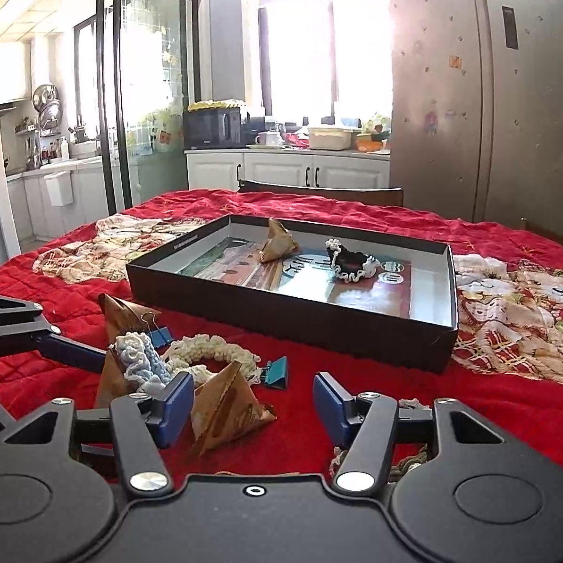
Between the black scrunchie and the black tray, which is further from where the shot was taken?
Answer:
The black scrunchie.
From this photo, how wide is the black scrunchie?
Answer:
5.9 centimeters.
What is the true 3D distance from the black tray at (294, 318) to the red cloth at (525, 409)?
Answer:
20.0 centimeters.
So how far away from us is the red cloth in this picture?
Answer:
18.9 centimeters.
